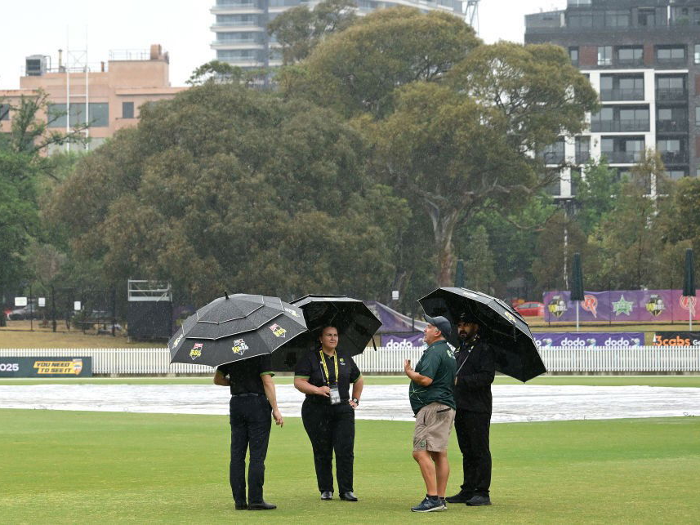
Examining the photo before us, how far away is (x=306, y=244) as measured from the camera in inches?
2525

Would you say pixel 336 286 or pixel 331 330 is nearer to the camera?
pixel 331 330

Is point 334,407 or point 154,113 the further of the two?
point 154,113

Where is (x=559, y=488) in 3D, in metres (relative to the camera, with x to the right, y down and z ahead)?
(2.40, 2.60, 14.20)

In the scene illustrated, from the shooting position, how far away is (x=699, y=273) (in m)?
74.8

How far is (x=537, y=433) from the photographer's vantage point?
23.0m

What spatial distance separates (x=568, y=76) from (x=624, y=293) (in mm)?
13777

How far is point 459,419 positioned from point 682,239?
2575 inches

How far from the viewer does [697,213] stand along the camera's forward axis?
74.8 metres

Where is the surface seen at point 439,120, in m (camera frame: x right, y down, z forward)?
(5.15, -8.15, 70.81)

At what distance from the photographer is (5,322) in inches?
3115

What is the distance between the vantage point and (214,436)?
22.5m

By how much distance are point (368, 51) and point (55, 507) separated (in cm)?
6664

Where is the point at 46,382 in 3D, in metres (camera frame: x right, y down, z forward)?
(-11.58, 4.59, 47.18)

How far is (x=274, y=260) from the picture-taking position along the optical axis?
62.7 meters

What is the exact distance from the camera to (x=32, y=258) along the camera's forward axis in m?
77.4

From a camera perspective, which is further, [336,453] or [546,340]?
[546,340]

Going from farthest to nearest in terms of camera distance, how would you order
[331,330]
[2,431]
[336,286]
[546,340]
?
[336,286]
[546,340]
[2,431]
[331,330]

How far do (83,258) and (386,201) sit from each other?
1789 cm

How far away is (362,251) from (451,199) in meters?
13.9

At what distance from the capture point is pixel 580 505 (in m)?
12.5

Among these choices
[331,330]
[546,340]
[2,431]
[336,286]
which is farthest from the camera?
[336,286]

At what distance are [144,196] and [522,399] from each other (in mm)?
35539
